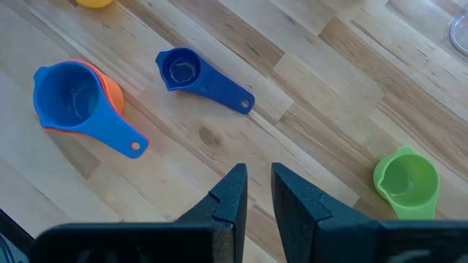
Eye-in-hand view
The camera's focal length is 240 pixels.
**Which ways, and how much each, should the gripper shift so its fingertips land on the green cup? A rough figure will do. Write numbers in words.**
right two hundred four millimetres, down one hundred seven millimetres, forward one hundred sixty-five millimetres

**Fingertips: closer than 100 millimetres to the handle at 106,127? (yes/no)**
no

